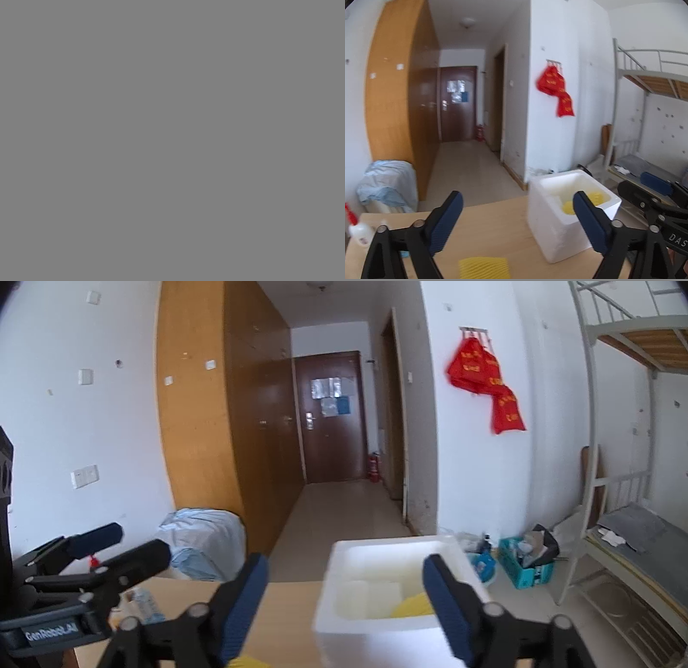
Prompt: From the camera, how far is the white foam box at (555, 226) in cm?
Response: ~24 cm.

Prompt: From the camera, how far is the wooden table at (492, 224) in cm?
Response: ~39 cm.

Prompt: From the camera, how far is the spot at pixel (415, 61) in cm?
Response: ~123 cm.

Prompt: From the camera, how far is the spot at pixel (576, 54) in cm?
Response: ~161 cm.

